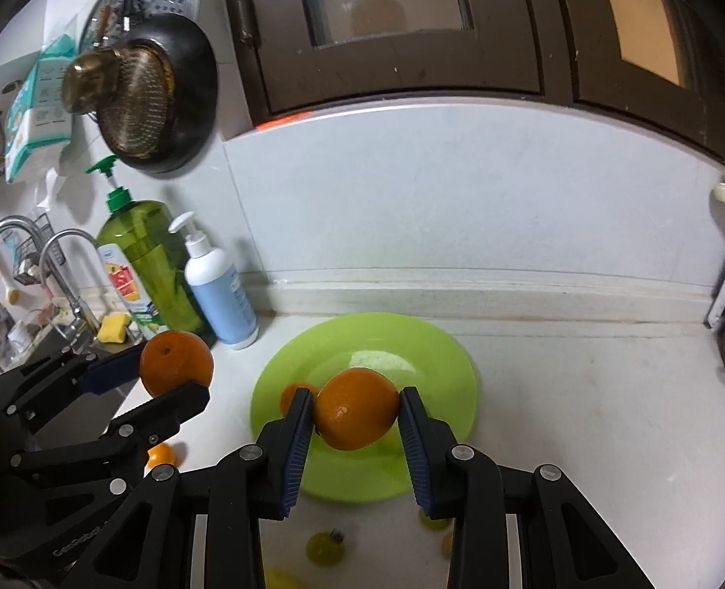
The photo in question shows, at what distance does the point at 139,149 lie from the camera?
27.1 cm

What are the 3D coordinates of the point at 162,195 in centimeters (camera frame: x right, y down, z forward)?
(-28.9, -15.1, 35.7)

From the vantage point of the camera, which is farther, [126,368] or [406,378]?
[406,378]

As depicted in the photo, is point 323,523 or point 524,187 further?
point 524,187

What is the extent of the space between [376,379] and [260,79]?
392 millimetres

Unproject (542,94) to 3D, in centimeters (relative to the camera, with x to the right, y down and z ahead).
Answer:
(20.9, -23.7, 24.9)

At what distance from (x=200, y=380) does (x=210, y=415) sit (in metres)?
0.208

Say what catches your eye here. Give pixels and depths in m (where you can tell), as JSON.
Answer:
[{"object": "plate", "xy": [450, 364], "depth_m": 0.289}, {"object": "small orange", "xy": [295, 394]}]

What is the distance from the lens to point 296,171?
0.312 m

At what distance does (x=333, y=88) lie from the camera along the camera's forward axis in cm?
30.5

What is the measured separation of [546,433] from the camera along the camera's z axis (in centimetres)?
22.1

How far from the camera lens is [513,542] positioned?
151 mm

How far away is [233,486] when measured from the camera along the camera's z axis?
5.9 centimetres

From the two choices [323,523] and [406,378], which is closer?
[323,523]

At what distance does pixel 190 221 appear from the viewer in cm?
29.2

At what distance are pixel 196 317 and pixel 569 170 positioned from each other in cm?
47.6

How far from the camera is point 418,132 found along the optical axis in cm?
26.2

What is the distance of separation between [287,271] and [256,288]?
0.187 feet
